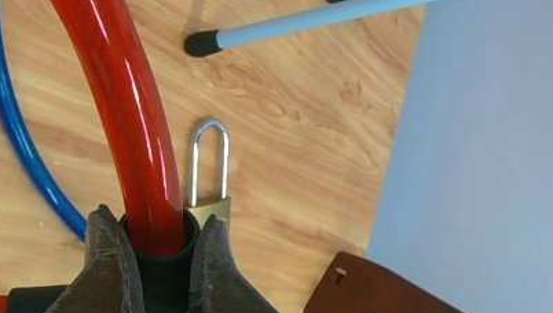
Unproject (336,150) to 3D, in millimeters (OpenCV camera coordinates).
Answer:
(66, -6, 711)

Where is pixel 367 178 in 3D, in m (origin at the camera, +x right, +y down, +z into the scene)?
(0.113, 0.029, 0.796)

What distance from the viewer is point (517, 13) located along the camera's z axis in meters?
0.88

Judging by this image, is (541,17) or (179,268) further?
(541,17)

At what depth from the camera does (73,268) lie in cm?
39.4

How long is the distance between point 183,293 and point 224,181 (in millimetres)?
429

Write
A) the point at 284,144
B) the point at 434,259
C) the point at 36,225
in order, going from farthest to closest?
the point at 434,259, the point at 284,144, the point at 36,225

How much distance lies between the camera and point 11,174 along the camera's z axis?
340 millimetres

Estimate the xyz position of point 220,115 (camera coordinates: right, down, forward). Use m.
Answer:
(-0.049, -0.035, 0.512)

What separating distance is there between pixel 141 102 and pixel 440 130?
815 millimetres

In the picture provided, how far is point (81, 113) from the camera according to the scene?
381mm

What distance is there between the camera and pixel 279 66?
1.899 feet

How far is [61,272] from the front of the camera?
1.261 ft

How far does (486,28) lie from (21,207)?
73.6 centimetres

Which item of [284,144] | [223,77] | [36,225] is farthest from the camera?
[284,144]

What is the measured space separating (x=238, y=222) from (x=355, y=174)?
0.814 feet

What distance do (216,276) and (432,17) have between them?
896 millimetres

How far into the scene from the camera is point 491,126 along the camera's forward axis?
0.86 meters

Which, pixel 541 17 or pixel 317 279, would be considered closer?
pixel 317 279

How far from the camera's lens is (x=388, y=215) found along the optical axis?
0.89 meters

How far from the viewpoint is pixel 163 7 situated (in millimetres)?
432

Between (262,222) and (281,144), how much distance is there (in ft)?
0.26

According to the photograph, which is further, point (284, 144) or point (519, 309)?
point (519, 309)
